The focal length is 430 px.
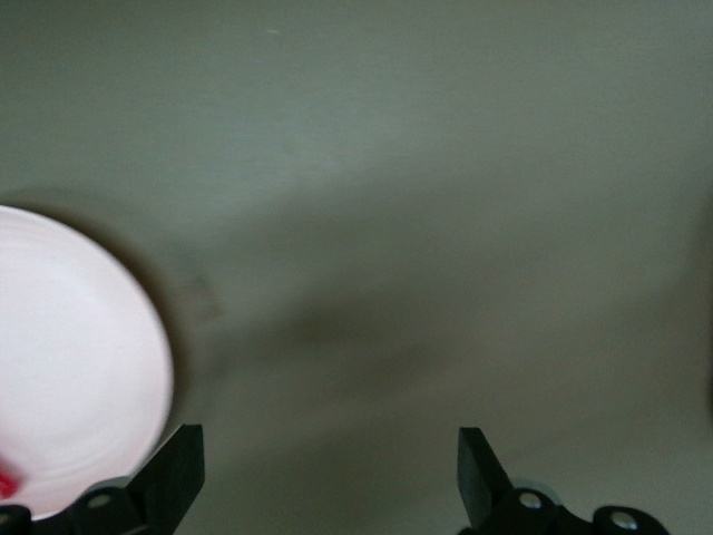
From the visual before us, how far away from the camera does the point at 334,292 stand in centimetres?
28.8

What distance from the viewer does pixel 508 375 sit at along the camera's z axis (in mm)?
311

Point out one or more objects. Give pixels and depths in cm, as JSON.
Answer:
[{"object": "pink plate", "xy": [67, 357], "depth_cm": 27.0}]

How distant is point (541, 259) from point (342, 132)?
16.0 cm

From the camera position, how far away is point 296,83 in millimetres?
261

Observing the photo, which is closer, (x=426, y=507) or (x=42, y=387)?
(x=42, y=387)

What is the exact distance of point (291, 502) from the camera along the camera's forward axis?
1.023 feet

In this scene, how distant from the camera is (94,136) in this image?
255 mm

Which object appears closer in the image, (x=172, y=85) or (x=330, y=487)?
(x=172, y=85)

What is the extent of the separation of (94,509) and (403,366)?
22.3 cm

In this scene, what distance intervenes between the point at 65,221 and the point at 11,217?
0.027m

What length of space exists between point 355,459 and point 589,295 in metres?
0.205

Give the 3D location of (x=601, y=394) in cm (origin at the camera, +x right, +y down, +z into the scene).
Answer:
(18.1, 9.1, 32.2)

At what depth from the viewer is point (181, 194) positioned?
0.266 m

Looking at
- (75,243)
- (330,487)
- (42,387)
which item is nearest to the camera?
(75,243)

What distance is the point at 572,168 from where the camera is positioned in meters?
0.289

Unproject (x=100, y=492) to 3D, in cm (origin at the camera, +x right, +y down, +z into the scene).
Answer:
(-6.3, 5.4, 10.5)

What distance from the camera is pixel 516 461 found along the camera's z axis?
0.325 m
